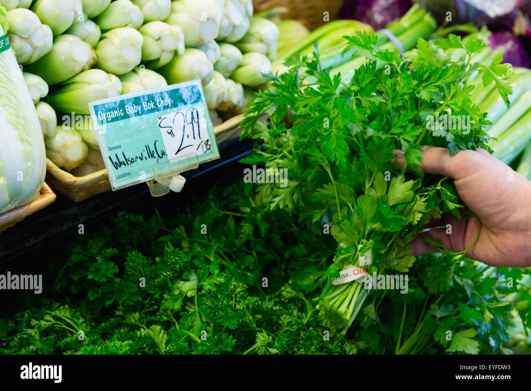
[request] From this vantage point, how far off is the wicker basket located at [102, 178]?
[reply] 0.814 m.
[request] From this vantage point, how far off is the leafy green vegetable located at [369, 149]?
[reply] 0.759 m.
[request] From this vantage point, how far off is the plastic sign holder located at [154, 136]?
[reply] 0.826 m.
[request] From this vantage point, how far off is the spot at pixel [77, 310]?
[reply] 0.817 m.
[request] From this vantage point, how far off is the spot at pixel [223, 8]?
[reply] 0.945 m.
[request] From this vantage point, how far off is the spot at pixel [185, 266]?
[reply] 0.821 m.
